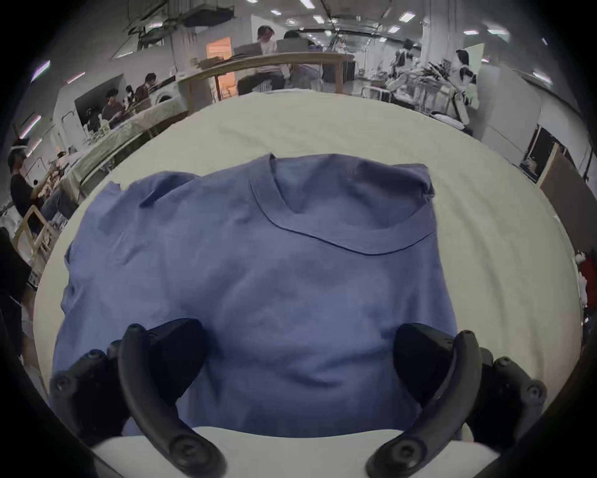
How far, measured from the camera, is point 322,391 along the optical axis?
91 mm

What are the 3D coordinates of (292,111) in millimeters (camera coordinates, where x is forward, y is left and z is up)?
(336, 14, 292)

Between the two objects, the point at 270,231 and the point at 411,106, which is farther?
the point at 411,106

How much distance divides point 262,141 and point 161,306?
236 mm

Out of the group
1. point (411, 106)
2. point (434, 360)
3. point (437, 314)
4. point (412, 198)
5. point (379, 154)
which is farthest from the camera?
point (411, 106)

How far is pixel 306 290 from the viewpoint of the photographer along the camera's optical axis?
127 millimetres

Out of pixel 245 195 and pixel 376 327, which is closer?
pixel 376 327

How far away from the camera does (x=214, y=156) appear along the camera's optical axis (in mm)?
206

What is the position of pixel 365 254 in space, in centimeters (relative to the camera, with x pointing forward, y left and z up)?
(14.2, -5.6, -1.2)

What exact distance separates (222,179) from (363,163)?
0.155 metres

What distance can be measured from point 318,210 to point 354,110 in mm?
372

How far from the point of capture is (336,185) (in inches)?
6.84

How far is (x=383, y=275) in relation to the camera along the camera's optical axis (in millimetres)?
132

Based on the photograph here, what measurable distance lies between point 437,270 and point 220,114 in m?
0.593

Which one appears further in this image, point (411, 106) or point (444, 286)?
point (411, 106)

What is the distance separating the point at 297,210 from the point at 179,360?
15.6cm

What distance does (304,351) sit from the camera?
104 millimetres

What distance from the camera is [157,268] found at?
0.138 m

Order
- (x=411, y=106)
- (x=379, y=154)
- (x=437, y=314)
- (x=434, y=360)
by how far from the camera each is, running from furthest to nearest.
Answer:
(x=411, y=106), (x=379, y=154), (x=437, y=314), (x=434, y=360)

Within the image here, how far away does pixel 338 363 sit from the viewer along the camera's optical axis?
10.0cm

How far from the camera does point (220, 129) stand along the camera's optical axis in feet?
0.936

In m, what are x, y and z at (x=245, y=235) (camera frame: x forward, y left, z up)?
(0.152, 0.047, 0.003)

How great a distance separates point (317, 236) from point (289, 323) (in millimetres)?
74
